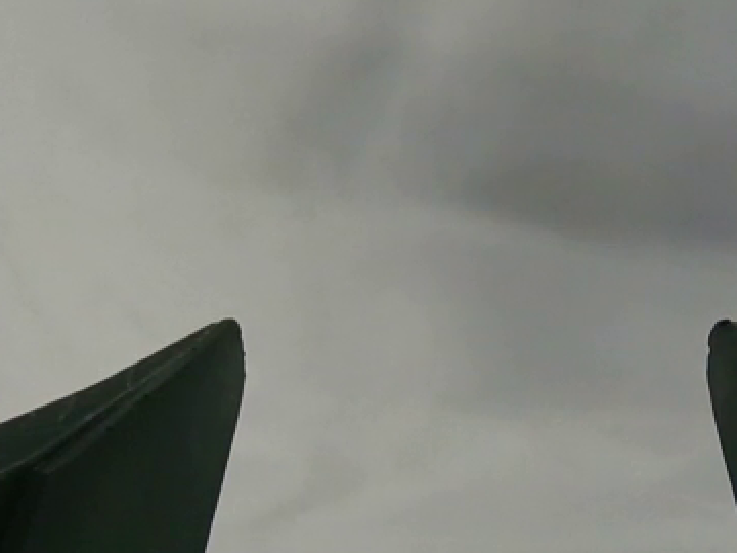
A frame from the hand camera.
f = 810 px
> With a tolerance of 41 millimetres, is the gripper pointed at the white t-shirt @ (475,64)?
Yep.
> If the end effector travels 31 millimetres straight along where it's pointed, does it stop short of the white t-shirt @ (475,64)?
Yep.
